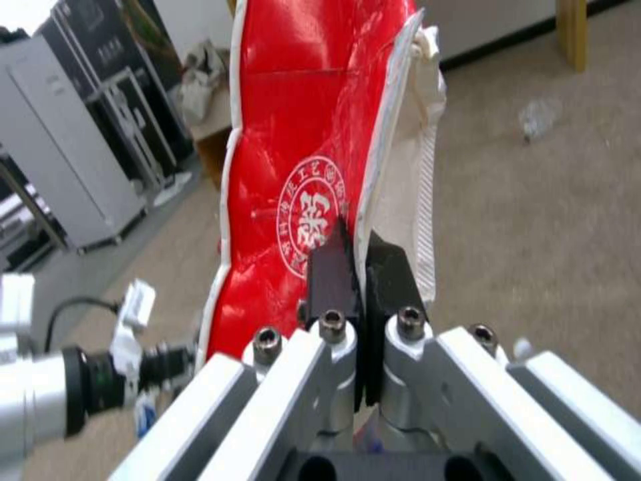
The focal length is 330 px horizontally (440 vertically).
<question>Which of the spot at pixel (x=159, y=110) and the spot at pixel (x=542, y=32) is at the greater distance from the camera?</question>
<answer>the spot at pixel (x=159, y=110)</answer>
<question>Which of the spot at pixel (x=109, y=211) and the spot at pixel (x=158, y=30) is at the greater distance from the camera?</question>
<answer>the spot at pixel (x=158, y=30)</answer>
<question>Which of the spot at pixel (x=348, y=119) and the spot at pixel (x=145, y=126) is at the greater distance from the camera?</question>
<answer>the spot at pixel (x=145, y=126)</answer>
<question>Report the point-to-point distance between the spot at pixel (x=158, y=30) and the spot at pixel (x=348, y=119). Round it.</question>
<answer>3.2 m</answer>
